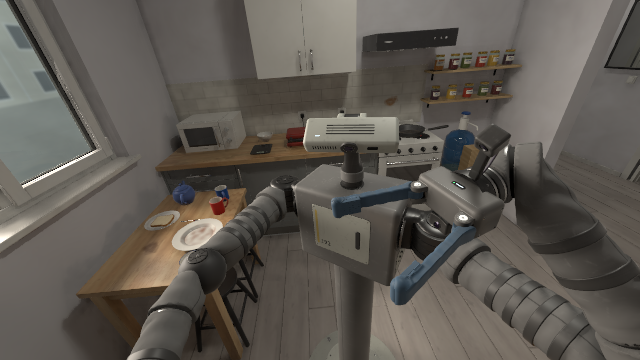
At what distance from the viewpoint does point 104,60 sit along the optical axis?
152.8cm

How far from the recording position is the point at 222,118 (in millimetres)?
2055

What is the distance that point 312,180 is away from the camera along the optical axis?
72.0 cm

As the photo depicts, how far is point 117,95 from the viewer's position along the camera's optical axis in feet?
5.275

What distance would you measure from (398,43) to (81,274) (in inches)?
95.46

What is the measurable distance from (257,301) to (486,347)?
1537 millimetres

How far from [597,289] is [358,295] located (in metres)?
0.660

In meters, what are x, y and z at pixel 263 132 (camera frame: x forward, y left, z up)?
(2.312, 0.552, 0.464)

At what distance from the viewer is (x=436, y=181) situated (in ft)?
1.043

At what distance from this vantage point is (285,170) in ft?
6.688

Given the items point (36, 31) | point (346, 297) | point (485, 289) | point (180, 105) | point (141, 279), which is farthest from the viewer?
point (180, 105)

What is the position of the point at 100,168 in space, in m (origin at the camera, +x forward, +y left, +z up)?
(1.504, 1.396, 0.073)

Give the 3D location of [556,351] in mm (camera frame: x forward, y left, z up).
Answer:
(353, -353, -256)

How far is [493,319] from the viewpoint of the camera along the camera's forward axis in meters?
1.577

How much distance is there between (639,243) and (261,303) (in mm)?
3238

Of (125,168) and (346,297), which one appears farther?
(125,168)

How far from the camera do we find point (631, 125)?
9.236 ft

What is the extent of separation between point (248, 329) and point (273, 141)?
5.025ft

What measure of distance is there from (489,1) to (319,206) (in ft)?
8.386

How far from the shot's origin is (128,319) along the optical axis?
4.128 ft

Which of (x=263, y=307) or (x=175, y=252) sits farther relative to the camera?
(x=263, y=307)

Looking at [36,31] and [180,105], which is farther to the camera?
[180,105]

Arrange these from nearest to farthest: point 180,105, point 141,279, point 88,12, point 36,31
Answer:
1. point 141,279
2. point 36,31
3. point 88,12
4. point 180,105
